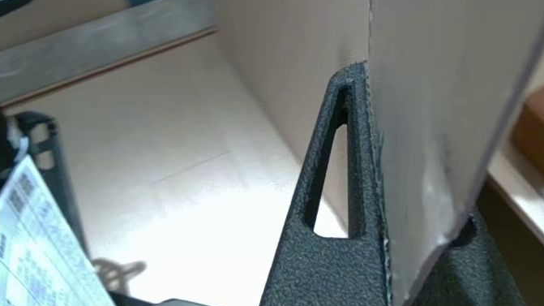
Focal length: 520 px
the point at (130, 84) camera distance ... 147.4 centimeters
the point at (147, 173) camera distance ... 129.9 centimeters
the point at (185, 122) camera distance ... 136.7 centimeters
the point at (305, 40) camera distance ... 83.7 centimeters
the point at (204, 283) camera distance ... 110.7 centimeters
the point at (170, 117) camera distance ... 138.3 centimeters
